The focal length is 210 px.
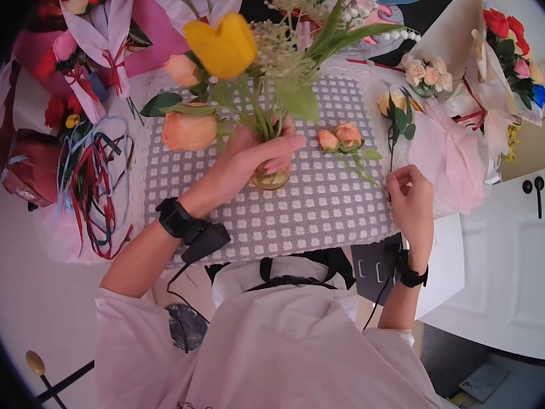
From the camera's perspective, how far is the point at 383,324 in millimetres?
351

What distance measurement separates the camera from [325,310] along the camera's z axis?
430mm

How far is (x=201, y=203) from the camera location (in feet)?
0.759

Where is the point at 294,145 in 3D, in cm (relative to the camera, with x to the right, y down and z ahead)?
(2.2, -6.0, 20.7)

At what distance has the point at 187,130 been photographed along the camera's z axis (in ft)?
0.462

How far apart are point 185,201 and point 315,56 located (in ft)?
0.667

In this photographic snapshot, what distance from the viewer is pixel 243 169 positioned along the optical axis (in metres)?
0.202

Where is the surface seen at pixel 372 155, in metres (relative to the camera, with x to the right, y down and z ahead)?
(0.160, -0.080, 0.304)

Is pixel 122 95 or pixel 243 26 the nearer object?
pixel 243 26

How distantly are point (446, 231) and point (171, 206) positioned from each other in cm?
100.0

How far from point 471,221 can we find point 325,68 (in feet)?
2.960

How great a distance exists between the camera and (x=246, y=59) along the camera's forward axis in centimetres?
10.4

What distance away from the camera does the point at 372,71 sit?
37.8 centimetres

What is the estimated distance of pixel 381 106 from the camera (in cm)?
34.5

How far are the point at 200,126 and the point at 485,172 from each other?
27.53 inches

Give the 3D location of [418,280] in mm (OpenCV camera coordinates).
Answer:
(239, 128, 268)

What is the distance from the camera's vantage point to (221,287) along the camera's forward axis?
533mm

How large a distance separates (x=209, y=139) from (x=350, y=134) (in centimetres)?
22.8

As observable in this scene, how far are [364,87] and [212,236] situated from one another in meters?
0.406
